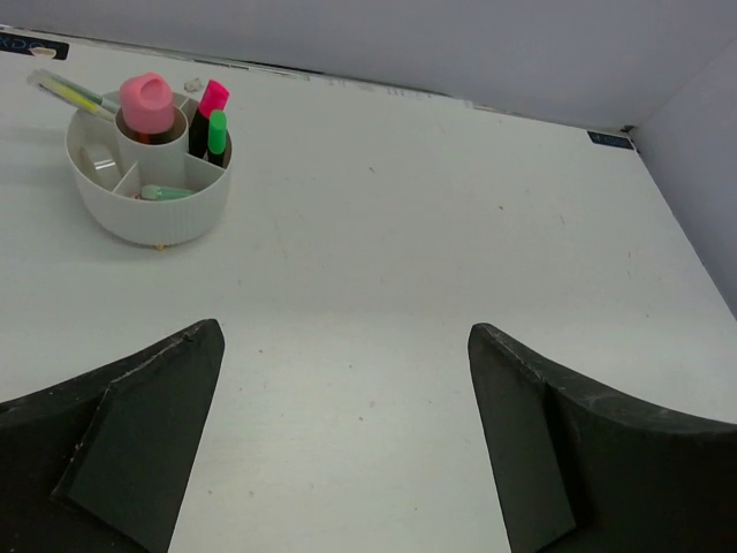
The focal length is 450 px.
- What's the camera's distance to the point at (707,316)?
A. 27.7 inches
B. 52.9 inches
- A.
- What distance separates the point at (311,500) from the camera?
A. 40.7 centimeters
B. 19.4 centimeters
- A.
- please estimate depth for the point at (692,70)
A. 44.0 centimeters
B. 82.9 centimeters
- B.
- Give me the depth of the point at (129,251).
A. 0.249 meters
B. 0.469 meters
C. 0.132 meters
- B.
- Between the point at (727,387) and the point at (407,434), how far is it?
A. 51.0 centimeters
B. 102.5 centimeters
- A.
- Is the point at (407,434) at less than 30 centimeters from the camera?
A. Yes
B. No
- B.
